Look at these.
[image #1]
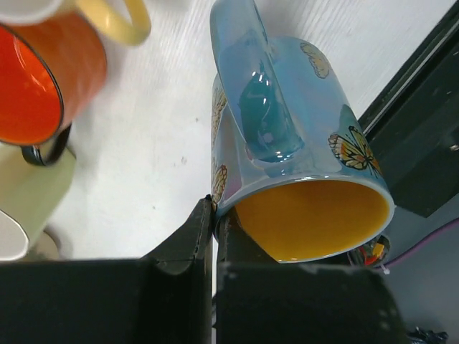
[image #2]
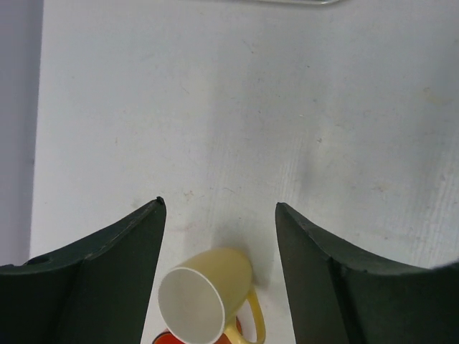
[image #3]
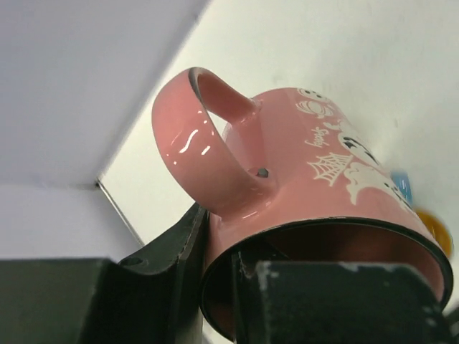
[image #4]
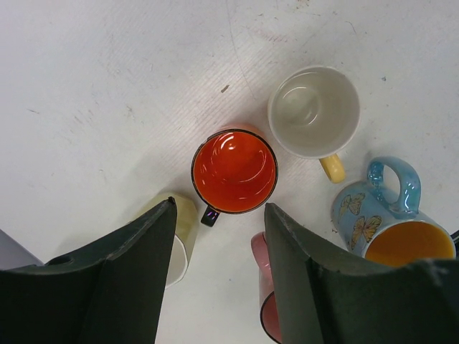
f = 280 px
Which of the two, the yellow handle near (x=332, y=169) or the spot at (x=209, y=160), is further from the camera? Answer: the spot at (x=209, y=160)
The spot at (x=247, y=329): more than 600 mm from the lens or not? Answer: no
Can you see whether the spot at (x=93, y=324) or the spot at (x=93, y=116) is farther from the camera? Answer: the spot at (x=93, y=116)
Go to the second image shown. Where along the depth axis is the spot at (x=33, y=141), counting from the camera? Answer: 534 mm
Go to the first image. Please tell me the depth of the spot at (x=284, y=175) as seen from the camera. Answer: 102 mm
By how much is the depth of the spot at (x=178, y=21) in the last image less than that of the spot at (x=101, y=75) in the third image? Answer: 278 mm
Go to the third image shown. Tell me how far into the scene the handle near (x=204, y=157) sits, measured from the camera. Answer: 74 mm
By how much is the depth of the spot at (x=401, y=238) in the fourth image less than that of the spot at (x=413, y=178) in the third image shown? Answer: 98 mm
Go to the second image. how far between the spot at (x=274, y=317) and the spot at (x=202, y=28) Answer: 373 mm
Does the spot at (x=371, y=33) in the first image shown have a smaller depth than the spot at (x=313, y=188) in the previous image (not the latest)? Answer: no
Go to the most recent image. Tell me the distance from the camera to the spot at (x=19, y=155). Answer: 390 mm
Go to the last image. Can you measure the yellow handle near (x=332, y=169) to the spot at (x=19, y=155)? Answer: 411 mm
